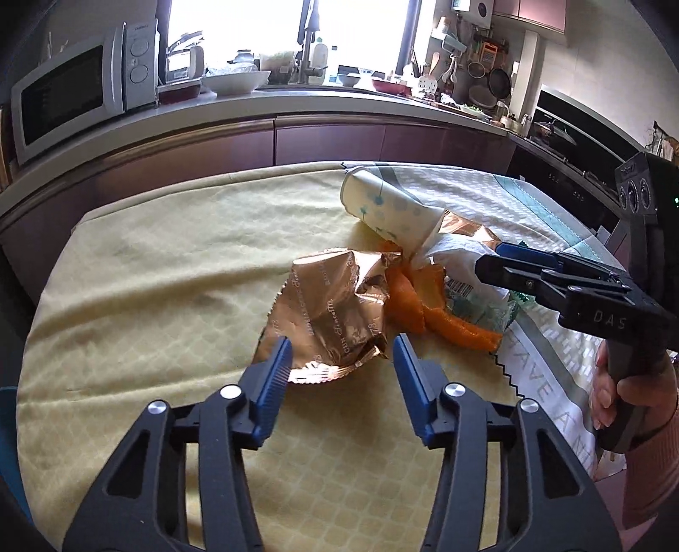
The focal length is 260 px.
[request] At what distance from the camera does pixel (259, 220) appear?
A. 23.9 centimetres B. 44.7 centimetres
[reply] A
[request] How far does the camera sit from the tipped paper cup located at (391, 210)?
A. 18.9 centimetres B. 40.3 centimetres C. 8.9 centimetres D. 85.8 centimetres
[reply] A
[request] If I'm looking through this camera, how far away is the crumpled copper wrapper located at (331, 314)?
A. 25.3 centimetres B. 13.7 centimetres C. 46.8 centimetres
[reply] B
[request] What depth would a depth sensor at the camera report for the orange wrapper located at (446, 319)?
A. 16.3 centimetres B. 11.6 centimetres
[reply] A
